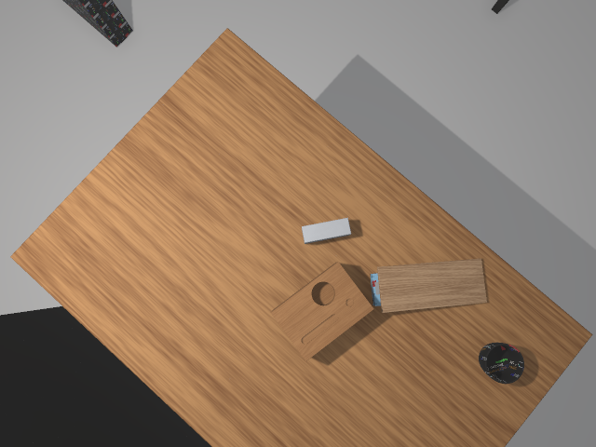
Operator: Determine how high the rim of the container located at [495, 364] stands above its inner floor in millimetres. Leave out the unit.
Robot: 38
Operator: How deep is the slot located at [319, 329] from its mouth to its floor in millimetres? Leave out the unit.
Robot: 3
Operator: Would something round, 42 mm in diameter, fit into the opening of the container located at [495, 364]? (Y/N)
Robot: Y
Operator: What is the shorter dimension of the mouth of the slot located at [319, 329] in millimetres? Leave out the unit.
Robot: 14
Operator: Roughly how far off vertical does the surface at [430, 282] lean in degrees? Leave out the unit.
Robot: 82
